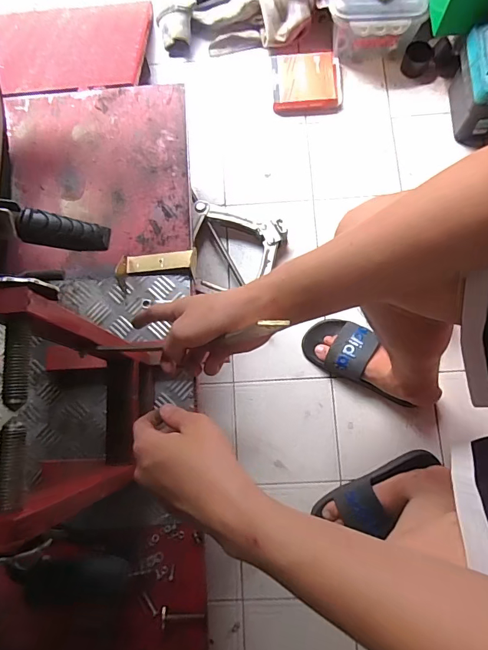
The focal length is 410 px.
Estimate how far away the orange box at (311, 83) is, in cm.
97.0
